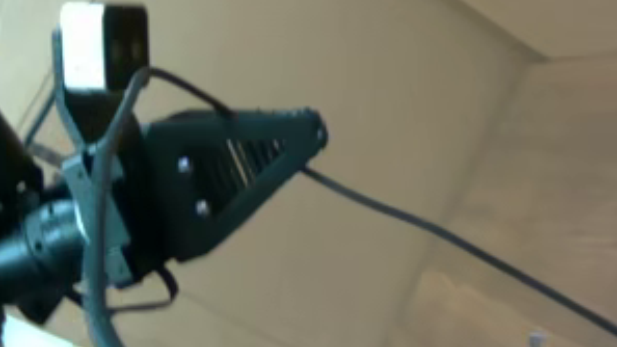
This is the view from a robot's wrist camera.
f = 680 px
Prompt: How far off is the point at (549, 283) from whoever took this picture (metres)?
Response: 0.837 m

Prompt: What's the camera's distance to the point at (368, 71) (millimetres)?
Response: 1097 mm

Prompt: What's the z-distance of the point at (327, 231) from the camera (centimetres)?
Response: 109.5 cm

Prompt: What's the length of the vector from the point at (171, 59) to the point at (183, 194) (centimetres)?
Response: 76.7 cm

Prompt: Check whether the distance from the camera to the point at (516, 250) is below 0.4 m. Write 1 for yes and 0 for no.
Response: 0

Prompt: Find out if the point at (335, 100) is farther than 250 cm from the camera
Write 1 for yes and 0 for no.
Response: 0

